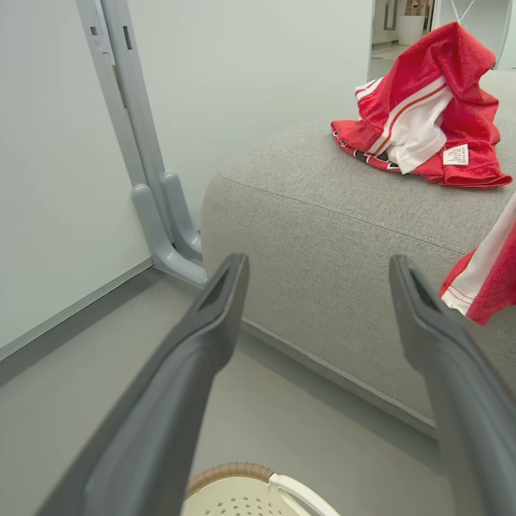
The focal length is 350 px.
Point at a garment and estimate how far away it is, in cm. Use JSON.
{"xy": [424, 133], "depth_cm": 37.2}
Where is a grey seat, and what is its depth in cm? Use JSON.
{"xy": [319, 213], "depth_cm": 39.8}
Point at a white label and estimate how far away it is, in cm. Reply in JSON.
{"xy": [453, 155], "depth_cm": 37.2}
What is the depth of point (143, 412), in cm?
6.1
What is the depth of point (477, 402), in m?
0.062
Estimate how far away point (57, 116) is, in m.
0.516
